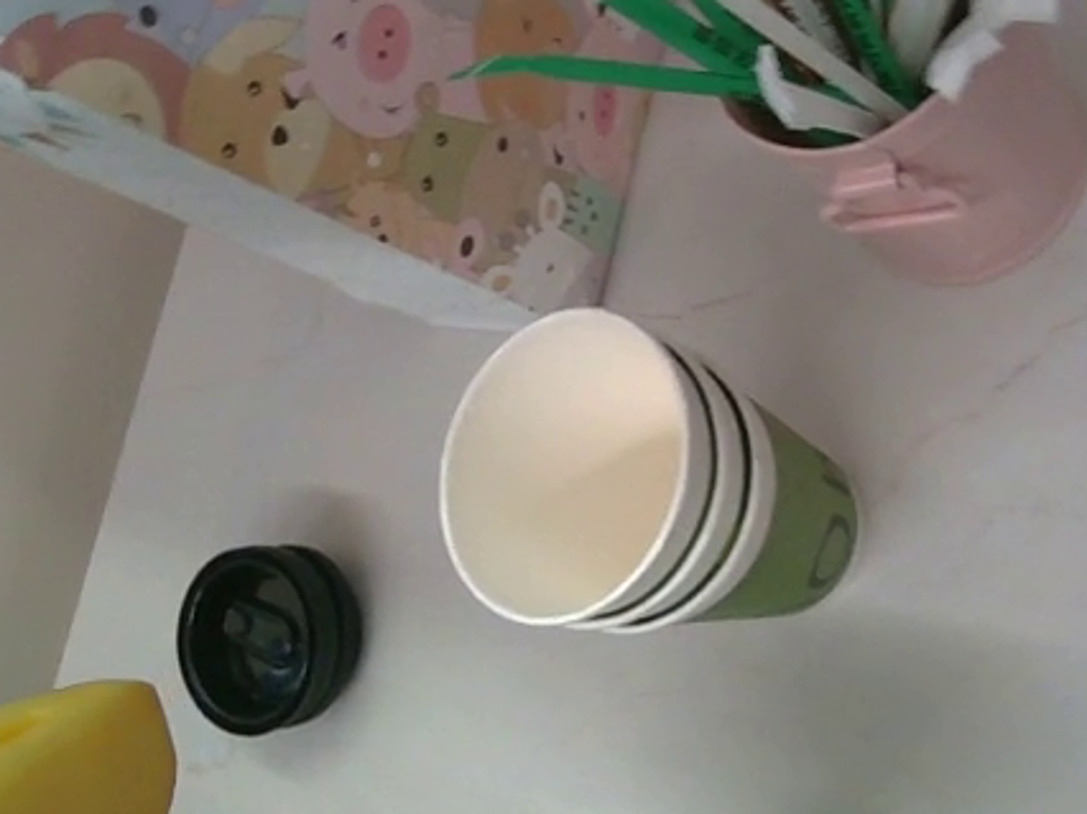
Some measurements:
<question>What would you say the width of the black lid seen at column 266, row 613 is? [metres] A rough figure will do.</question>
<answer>0.09m</answer>
